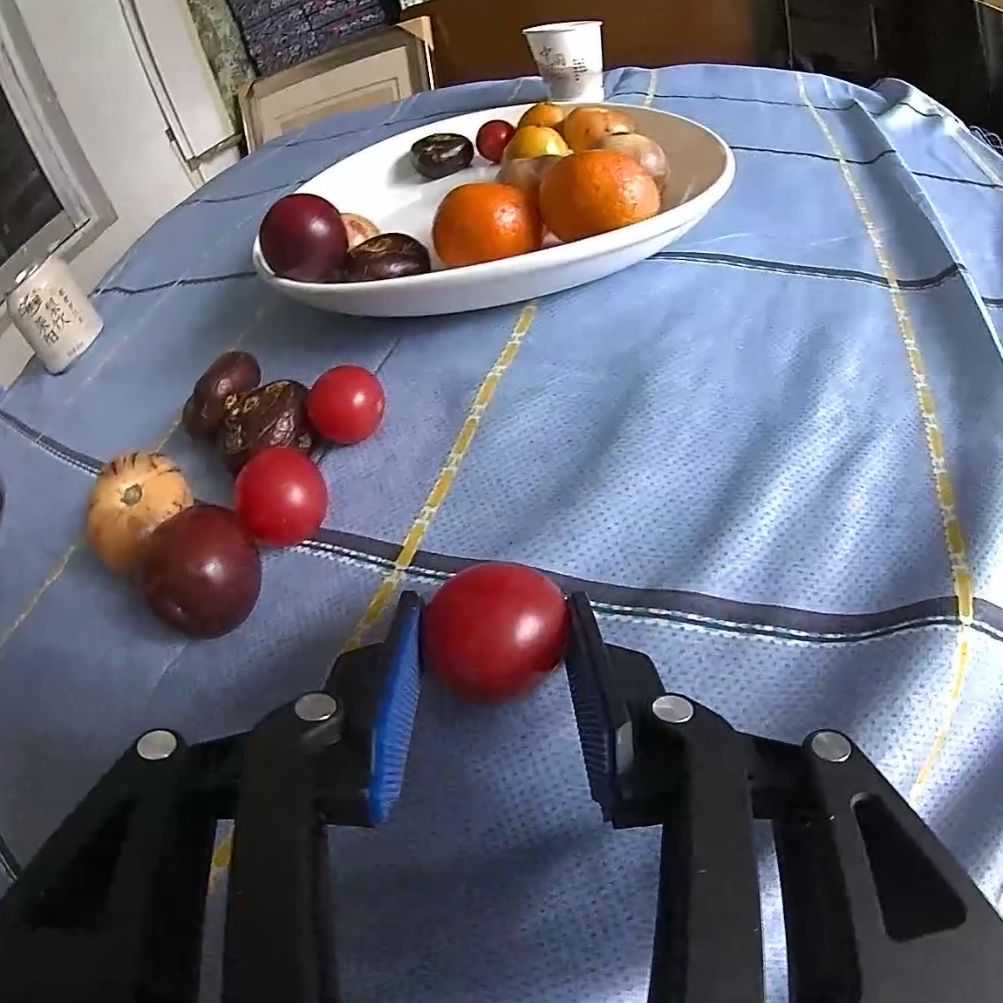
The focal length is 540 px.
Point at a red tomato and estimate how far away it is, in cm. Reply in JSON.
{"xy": [494, 631], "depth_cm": 10.6}
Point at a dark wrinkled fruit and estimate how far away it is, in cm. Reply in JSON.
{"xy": [437, 154], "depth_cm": 30.7}
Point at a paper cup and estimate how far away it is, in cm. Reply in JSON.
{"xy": [568, 51], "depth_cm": 37.4}
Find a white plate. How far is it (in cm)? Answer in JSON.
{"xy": [373, 181], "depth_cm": 32.2}
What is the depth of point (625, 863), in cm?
8.8
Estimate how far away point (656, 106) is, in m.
0.39
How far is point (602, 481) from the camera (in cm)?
15.3
